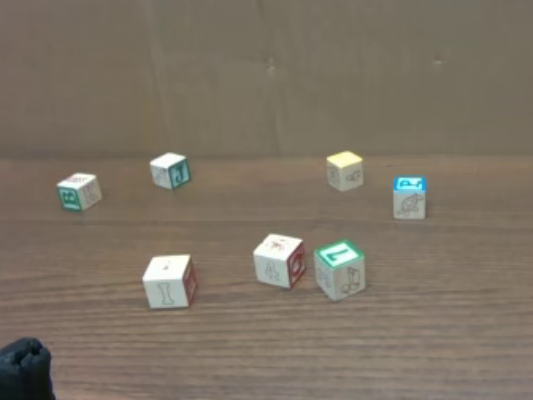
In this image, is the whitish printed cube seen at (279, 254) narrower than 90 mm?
Yes
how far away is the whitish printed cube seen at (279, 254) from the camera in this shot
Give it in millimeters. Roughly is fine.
403 mm
